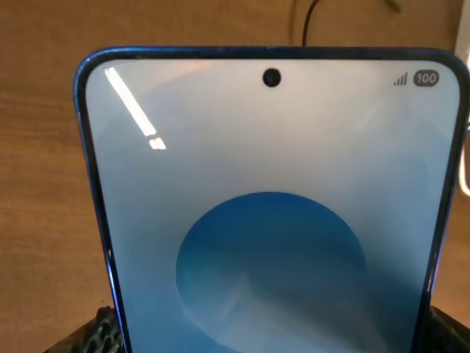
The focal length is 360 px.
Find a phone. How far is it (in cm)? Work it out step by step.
Location: (272, 154)
Edge pixels: (99, 223), (445, 223)
Size in the image = 445 - 99 = 346 px
True size ~ 7.3 cm
Distance from the camera = focal length * true size / size in the image = 360 * 7.3 / 346 = 7.6 cm
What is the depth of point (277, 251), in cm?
7.9
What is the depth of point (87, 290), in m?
0.34
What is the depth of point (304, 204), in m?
0.08
